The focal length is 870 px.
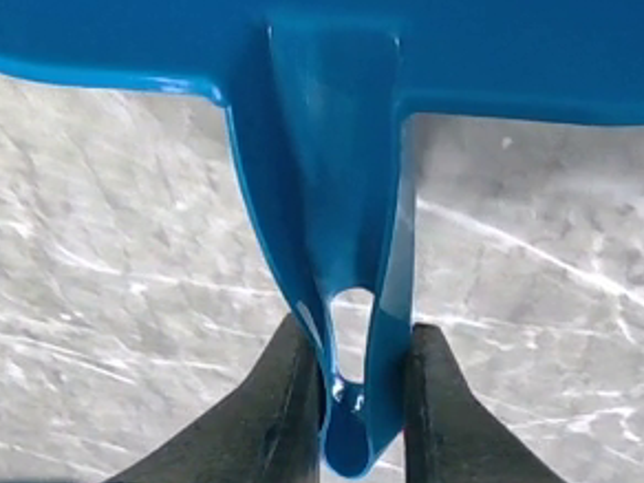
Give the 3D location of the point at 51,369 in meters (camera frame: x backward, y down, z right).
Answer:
(-0.261, 0.037, -0.078)

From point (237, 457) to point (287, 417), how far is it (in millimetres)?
12

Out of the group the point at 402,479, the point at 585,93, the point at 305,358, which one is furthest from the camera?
the point at 402,479

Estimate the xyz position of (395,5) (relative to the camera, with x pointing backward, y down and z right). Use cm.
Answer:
(-10.1, -2.8, 0.9)

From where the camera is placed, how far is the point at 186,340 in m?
0.231

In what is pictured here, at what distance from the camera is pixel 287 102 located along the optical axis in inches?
4.19

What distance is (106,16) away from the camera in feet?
0.334

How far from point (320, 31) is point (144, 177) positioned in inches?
3.09

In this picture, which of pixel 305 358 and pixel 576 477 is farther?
pixel 576 477

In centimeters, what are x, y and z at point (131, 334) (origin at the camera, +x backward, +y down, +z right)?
(-23.2, 2.4, -4.9)

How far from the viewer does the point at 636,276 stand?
172mm

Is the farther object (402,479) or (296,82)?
(402,479)

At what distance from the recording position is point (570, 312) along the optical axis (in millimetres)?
189

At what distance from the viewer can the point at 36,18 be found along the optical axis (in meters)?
0.101

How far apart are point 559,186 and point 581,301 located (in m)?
0.042

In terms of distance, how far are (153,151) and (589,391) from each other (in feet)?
0.427

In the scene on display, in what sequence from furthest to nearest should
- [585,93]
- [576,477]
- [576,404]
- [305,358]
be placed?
[576,477], [576,404], [305,358], [585,93]

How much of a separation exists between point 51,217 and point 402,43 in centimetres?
11.3

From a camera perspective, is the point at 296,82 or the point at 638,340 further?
the point at 638,340

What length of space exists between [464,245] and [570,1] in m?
0.081

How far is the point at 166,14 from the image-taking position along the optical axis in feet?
0.334

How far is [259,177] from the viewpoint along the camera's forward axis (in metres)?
0.104

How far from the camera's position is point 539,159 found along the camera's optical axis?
14.6cm
